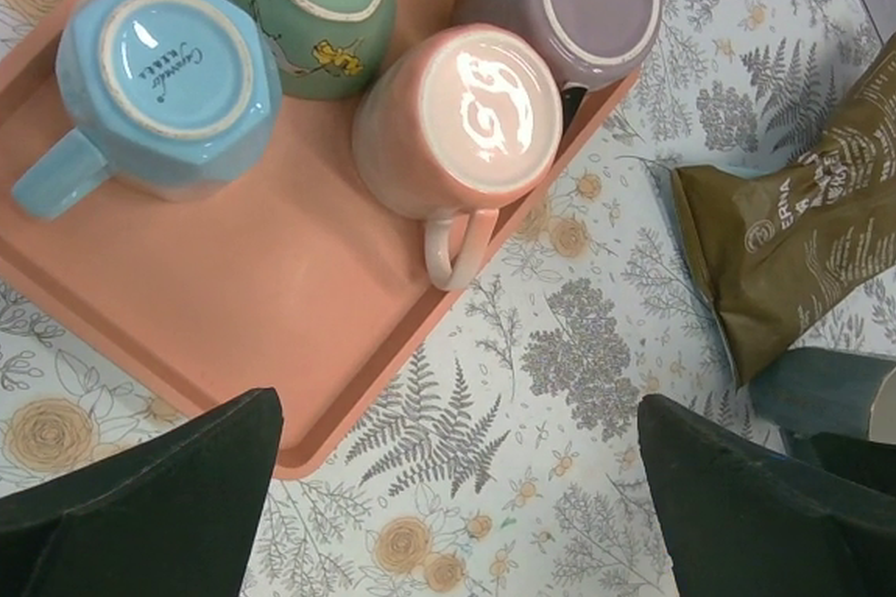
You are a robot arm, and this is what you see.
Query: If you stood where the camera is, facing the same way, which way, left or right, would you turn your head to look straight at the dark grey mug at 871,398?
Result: right
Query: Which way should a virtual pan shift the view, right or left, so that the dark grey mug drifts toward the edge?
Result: left
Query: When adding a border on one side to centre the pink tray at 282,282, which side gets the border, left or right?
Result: left
